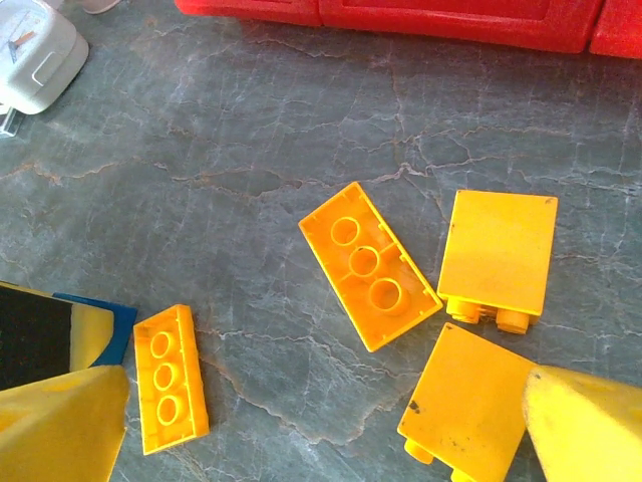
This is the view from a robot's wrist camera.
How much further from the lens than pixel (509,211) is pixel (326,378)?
1.6 inches
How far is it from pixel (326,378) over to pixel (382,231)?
2.7 inches
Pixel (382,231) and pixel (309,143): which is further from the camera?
pixel (309,143)
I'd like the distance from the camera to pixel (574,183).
6.0 inches
